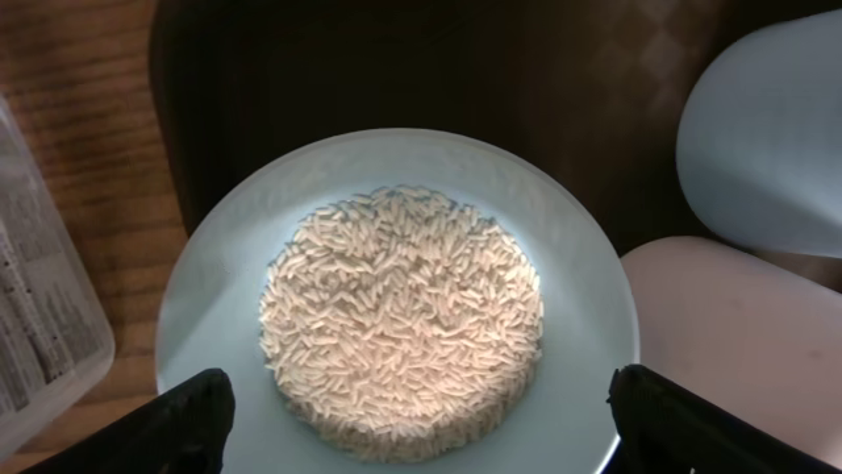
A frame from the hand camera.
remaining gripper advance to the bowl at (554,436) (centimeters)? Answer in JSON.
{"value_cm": 1.7}

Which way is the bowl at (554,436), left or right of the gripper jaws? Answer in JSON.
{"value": "right"}

